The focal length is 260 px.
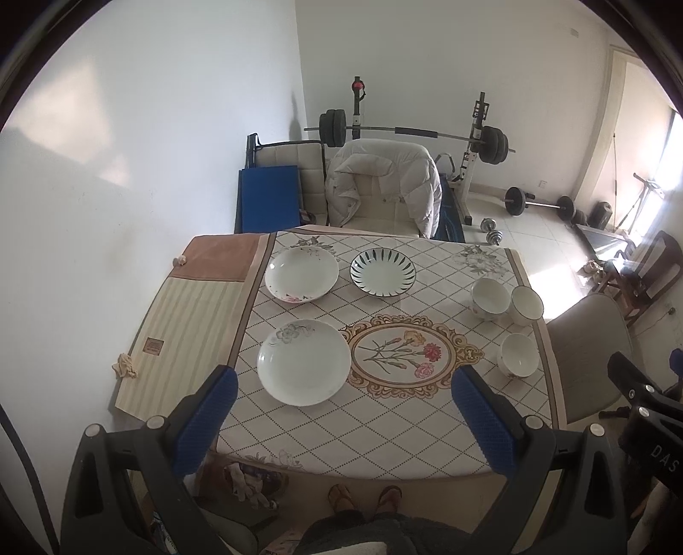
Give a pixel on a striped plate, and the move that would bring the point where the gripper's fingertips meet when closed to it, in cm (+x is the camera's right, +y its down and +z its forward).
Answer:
(383, 272), offset (11.2, -8.7, 60.0)

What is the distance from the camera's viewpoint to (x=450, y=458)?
1.372 feet

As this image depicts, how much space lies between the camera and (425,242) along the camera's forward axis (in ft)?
2.642

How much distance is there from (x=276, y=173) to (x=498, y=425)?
1.346m

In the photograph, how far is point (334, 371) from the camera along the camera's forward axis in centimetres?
55.7

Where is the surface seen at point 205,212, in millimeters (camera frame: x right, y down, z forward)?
(-565, -321, 933)

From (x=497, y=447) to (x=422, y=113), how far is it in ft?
8.071

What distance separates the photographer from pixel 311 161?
1.222m

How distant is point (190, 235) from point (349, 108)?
185.4 cm

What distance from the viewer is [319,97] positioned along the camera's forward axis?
1843 millimetres

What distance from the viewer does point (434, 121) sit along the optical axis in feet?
6.116

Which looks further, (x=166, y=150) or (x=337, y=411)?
(x=166, y=150)

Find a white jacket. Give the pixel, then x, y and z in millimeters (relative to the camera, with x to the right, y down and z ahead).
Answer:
(384, 188), at (205, -512, 1227)

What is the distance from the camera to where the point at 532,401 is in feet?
1.531

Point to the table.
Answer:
[366,431]

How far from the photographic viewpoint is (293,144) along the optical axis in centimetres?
117.6

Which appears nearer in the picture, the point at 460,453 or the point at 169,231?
the point at 460,453

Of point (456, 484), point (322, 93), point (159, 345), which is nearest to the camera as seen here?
point (159, 345)

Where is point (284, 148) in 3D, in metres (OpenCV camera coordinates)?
(-0.304, -0.733, 1.188)

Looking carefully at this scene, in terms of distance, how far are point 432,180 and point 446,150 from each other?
4.093 feet
